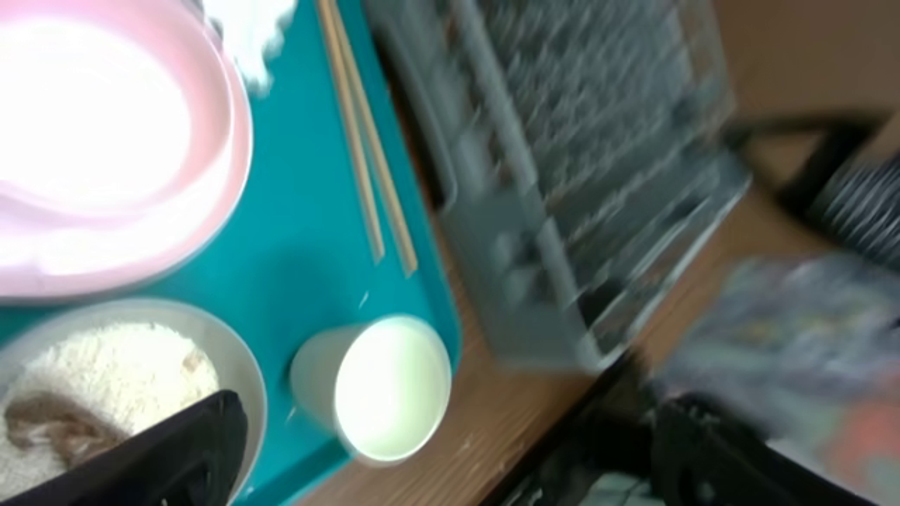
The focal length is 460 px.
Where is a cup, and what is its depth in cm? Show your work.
Location: (370, 370)
Edges: (331, 430), (428, 324)
Span in the image = sqrt((428 - 331)**2 + (430 - 324)**2) = 144 px
True span ~ 7.8 cm
Depth = focal length * true span / span in the image = 460 * 7.8 / 144 = 24.9 cm
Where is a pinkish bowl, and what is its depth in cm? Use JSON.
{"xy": [117, 113], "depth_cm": 24.3}
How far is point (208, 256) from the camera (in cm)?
27.4
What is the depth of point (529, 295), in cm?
37.2
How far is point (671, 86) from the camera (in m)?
0.663
